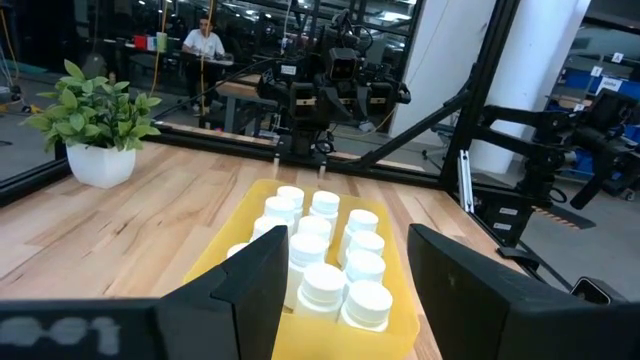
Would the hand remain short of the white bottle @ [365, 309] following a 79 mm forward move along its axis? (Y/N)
Y
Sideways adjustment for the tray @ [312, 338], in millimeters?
18 mm to the left
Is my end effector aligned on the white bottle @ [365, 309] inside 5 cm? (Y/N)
N
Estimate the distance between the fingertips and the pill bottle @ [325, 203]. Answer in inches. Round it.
around 12 in
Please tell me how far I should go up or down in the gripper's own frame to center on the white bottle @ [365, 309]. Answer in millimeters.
120 mm down
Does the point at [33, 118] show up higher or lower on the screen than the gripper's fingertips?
higher
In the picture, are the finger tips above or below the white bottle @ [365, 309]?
above
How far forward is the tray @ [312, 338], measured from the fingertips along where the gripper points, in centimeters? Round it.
around 8 cm
